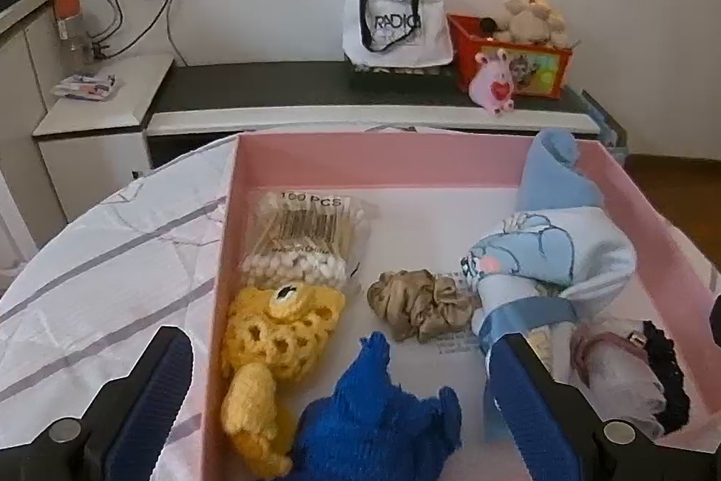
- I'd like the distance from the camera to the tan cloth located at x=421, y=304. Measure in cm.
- 30.1 centimetres
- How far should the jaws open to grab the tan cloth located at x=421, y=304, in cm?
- 4.7 centimetres
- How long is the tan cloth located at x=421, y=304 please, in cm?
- 6.9 centimetres
